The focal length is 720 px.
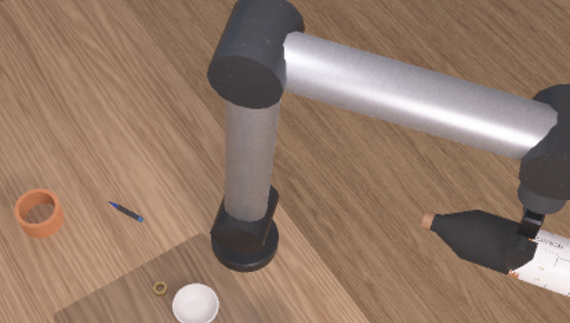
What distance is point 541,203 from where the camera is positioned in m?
1.06

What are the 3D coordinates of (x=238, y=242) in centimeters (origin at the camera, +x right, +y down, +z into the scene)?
(-8.9, 15.3, 135.7)

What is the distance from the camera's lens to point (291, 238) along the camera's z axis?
1496 mm

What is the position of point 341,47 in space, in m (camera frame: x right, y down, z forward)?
(0.072, -0.149, 0.970)

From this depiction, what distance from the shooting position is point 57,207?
1450 millimetres

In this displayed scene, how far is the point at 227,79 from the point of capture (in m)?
0.96

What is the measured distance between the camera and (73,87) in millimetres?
1680

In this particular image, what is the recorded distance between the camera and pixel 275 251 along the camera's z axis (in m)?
1.45

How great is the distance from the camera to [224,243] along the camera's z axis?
137.9cm

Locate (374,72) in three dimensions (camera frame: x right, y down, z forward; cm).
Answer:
(11.4, -11.4, 95.5)

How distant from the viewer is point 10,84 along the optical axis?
65.98 inches

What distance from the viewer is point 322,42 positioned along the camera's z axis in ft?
3.18
